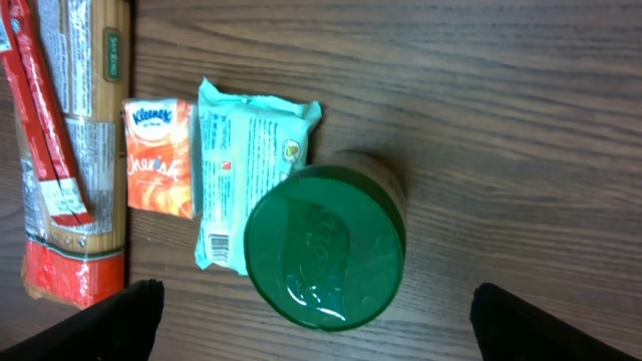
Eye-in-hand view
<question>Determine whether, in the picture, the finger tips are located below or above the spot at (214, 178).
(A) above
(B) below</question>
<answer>B</answer>
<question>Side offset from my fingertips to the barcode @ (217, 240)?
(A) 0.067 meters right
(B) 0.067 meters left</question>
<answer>B</answer>
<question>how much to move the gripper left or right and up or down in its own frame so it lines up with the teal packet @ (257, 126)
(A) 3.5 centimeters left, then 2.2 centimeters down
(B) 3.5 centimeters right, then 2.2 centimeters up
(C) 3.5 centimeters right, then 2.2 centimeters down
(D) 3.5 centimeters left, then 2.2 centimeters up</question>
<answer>D</answer>
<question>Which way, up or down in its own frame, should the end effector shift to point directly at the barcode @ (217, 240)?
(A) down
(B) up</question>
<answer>A</answer>
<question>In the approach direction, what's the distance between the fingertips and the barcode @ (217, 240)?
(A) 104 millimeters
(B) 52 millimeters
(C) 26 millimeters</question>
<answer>A</answer>
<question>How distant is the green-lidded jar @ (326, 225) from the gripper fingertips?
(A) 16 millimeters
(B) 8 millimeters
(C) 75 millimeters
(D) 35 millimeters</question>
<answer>D</answer>
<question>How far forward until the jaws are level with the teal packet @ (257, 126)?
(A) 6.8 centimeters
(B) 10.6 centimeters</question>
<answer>B</answer>
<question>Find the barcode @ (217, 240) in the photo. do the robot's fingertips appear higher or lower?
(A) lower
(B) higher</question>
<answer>A</answer>
